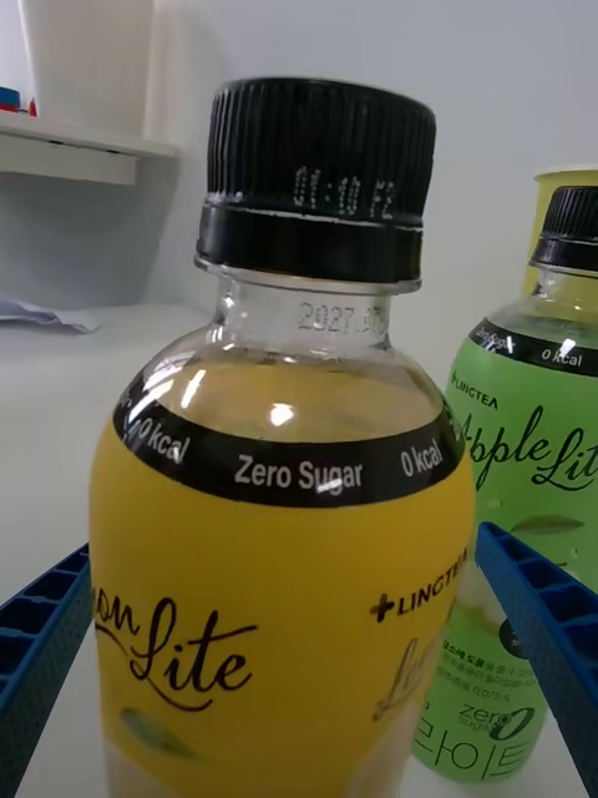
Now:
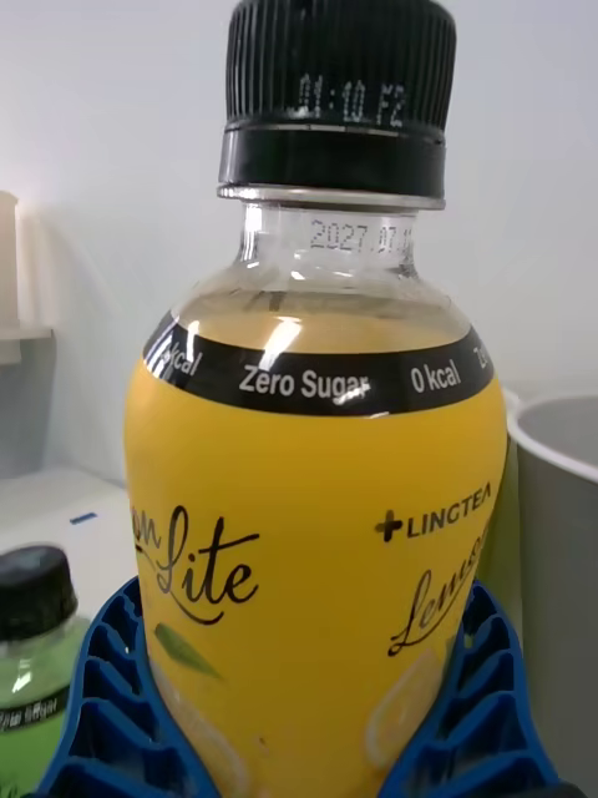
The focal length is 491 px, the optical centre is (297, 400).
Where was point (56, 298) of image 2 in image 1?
[190, 109]
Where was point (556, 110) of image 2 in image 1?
out of view
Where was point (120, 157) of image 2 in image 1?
out of view
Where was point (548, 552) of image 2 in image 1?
out of view
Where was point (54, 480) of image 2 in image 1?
[168, 312]
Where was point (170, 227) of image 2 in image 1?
[368, 17]
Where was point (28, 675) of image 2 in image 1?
out of view
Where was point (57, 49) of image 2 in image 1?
out of view
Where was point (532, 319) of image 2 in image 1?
out of view
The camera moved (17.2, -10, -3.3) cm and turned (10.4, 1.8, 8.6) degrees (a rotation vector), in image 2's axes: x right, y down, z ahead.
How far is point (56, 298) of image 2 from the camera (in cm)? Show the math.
Same point in image 1: (190, 109)
Lens distortion: small
Corrected for the turn = (190, 109) rotated by (-10.4, -1.8, -8.6) degrees = (150, 235)
Shift in x = 150 - 56 = 94 px
Pixels from centre = 150 - 297 = -147 px
Depth = (focal length × move right - pixels from centre × move ahead) / shift = (491 × 17.2 - (-147) × (-3.3)) / 94 = (8445.2 - 485.1) / 94 = 7960.1 / 94 = 84.7 cm
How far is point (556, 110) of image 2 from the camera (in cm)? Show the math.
Same point in image 1: out of view, so can't triangulate
Depth ≈ 31.2 cm
